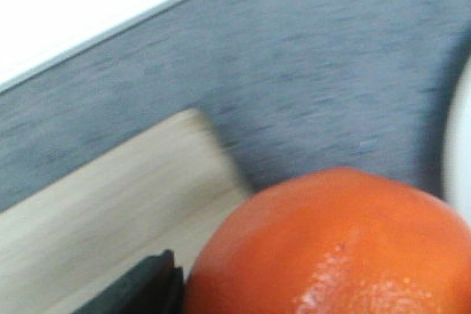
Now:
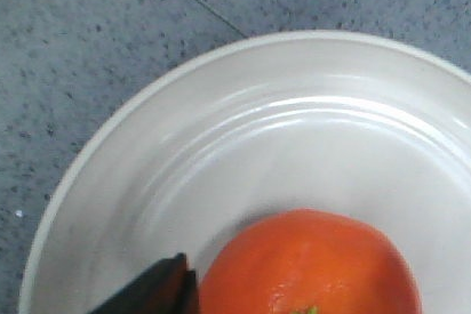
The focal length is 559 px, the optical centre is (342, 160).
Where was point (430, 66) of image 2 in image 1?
out of view
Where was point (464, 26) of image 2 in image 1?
out of view
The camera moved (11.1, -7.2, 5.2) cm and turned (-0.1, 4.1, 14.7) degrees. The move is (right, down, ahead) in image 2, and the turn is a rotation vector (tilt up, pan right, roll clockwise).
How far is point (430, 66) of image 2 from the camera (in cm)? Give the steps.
In image 1: out of view, so can't triangulate
Depth ≈ 21.1 cm
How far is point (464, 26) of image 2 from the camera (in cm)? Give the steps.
In image 1: out of view, so can't triangulate
Depth ≈ 25.2 cm
